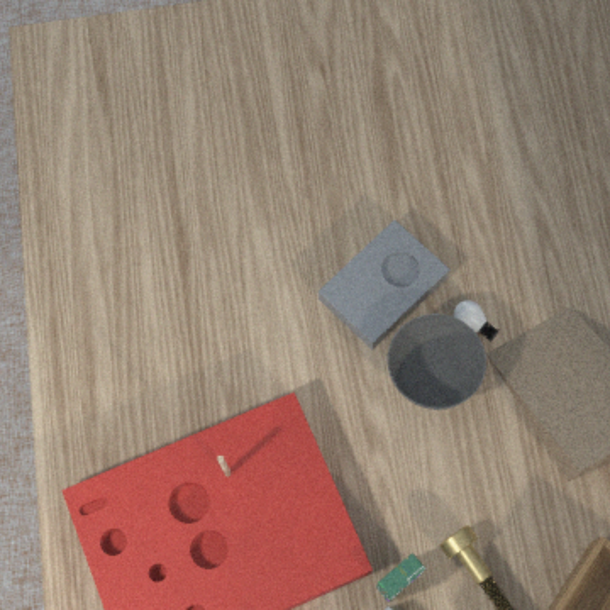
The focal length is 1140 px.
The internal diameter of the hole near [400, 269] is 34 mm.
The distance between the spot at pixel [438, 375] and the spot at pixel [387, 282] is 94 mm.
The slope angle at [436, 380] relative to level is 0 deg.
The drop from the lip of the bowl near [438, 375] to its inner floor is 37 mm.
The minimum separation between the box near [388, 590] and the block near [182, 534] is 11 mm.
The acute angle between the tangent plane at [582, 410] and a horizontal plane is 20 deg.
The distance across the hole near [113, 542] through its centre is 22 mm.
